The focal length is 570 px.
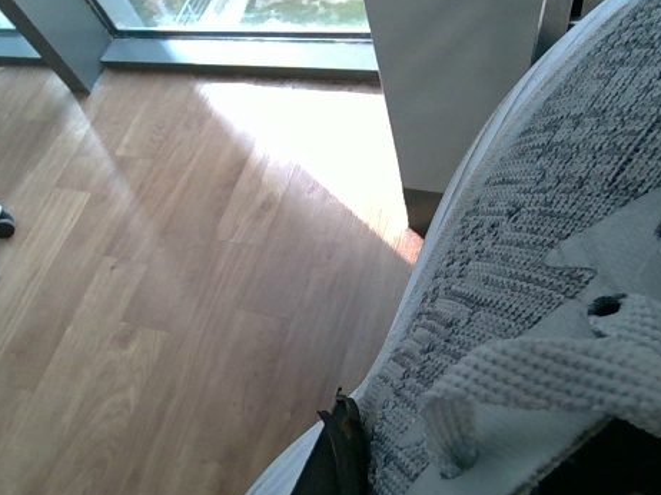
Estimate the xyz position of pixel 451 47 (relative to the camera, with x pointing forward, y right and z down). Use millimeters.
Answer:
(595, 121, -200)

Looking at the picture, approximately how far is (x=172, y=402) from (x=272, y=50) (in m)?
0.740

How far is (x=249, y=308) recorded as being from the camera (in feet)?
3.014

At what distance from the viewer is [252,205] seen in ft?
3.385

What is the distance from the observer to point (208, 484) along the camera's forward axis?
30.74 inches

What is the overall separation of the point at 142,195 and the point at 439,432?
1.117 metres

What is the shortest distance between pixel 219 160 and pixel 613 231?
1.073 m

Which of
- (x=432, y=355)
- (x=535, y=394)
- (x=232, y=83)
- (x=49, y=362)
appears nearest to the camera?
(x=535, y=394)

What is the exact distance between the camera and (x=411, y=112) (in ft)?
2.306

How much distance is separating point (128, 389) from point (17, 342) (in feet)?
0.867

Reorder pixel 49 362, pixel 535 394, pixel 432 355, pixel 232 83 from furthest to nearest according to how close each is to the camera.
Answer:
pixel 232 83, pixel 49 362, pixel 432 355, pixel 535 394

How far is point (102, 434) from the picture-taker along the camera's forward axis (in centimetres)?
86.2

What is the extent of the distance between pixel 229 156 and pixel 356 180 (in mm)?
269

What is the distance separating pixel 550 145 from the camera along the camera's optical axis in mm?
101

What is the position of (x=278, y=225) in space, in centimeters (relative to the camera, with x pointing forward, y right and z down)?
(99.3, -9.0, -3.7)

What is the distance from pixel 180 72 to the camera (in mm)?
1284

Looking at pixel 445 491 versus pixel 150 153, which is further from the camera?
pixel 150 153

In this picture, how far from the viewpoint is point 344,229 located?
956 mm

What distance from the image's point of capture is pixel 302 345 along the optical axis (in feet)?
2.825

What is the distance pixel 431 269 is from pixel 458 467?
49 mm

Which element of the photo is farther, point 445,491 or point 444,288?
point 444,288

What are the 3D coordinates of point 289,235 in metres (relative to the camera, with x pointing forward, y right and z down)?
(0.976, -0.069, -0.020)
